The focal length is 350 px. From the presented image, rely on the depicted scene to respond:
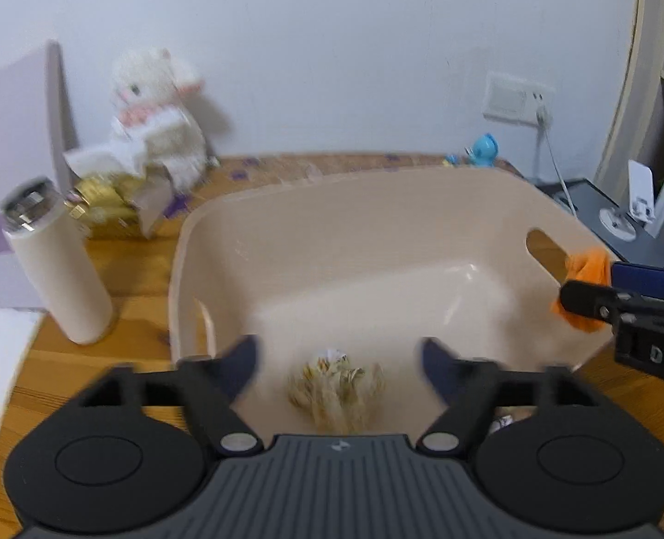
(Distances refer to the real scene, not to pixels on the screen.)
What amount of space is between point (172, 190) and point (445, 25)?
1.687ft

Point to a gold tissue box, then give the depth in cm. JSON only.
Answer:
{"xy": [105, 208], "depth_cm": 37.1}

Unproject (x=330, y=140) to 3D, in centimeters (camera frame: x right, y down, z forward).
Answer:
(-0.3, -22.9, 58.2)

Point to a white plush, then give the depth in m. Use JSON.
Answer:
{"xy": [156, 111], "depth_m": 0.404}

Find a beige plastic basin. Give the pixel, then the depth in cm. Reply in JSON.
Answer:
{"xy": [183, 254], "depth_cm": 19.4}

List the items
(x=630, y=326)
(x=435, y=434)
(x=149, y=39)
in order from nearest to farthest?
(x=435, y=434) < (x=630, y=326) < (x=149, y=39)

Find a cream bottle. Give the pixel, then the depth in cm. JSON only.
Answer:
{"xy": [54, 263], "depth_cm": 21.2}

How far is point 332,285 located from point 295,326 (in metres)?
0.054

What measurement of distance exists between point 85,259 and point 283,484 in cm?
29.4

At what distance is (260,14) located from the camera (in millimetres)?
417

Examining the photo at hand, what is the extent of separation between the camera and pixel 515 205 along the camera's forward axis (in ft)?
0.964

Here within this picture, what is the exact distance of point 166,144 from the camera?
417 millimetres

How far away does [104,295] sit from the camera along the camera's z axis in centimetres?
28.2

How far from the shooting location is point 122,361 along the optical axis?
263mm

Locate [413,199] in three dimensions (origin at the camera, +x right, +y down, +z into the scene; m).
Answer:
(0.073, -0.063, 0.296)

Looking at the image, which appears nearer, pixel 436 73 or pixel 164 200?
pixel 164 200

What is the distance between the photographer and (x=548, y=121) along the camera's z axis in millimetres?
564

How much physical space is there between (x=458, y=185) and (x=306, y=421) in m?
0.245

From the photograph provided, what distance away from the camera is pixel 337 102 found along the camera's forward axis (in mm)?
535

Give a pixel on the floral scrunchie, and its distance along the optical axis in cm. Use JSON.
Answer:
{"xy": [340, 390], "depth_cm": 23.7}

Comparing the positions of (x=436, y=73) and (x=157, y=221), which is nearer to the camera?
(x=157, y=221)

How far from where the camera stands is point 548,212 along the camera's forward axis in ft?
0.857
